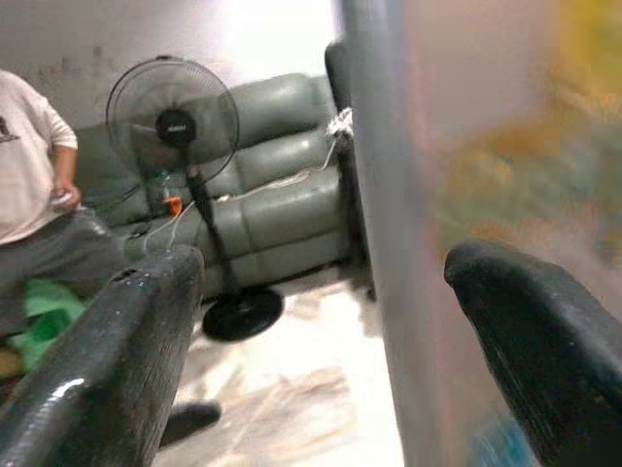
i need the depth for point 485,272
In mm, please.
84 mm.

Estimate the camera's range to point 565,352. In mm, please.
63 mm.

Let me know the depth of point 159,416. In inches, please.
2.9 in.

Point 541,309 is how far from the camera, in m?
0.068 m.

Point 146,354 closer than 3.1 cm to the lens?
No.

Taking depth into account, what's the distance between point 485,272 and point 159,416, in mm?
72 mm.

